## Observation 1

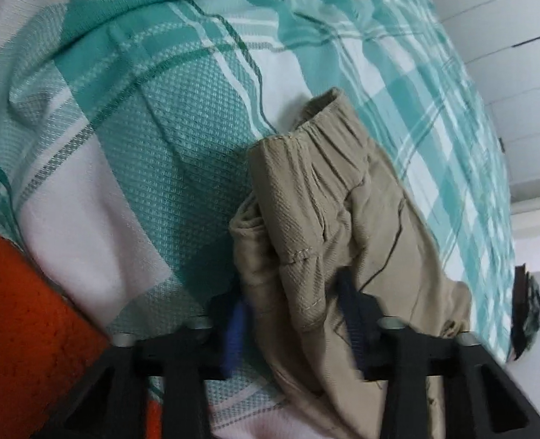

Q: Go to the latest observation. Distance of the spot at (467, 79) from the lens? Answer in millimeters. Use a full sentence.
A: The spot at (467, 79) has a depth from the camera of 899 millimeters.
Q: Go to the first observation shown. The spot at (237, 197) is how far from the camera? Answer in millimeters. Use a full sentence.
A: Measured from the camera, the spot at (237, 197) is 115 millimeters away.
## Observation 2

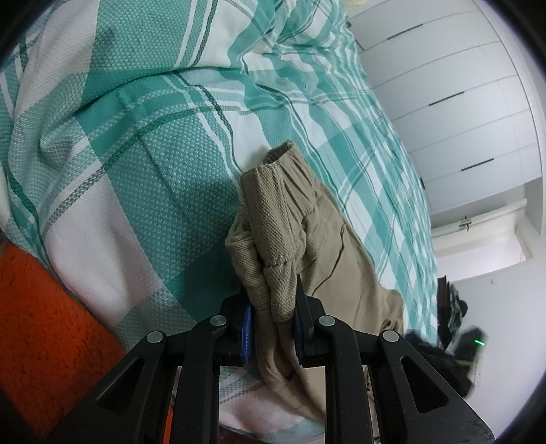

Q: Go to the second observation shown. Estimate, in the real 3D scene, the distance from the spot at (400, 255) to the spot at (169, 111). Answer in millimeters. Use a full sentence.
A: The Euclidean distance from the spot at (400, 255) to the spot at (169, 111) measures 585 millimeters.
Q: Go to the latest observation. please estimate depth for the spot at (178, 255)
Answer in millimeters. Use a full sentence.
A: Along the camera's viewing axis, the spot at (178, 255) is 106 millimeters out.
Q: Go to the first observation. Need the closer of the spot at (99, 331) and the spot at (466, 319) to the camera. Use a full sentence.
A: Comparing the spot at (99, 331) with the spot at (466, 319), the nearer to the camera is the spot at (99, 331).
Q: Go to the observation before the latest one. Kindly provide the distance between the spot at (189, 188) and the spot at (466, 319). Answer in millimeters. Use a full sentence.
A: The straight-line distance between the spot at (189, 188) and the spot at (466, 319) is 410 millimeters.
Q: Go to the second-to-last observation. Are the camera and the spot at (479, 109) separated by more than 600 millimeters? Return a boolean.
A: true
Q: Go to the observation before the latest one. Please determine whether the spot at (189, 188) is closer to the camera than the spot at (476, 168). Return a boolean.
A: true
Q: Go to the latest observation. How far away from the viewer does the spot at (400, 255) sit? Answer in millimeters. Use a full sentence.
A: The camera's distance to the spot at (400, 255) comes out to 490 millimeters.
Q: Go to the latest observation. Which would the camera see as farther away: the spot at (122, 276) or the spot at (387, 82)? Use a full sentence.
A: Comparing the spot at (387, 82) and the spot at (122, 276), the more distant object is the spot at (387, 82).
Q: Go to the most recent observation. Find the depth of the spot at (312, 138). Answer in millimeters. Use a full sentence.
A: The camera sees the spot at (312, 138) at a depth of 295 millimeters.
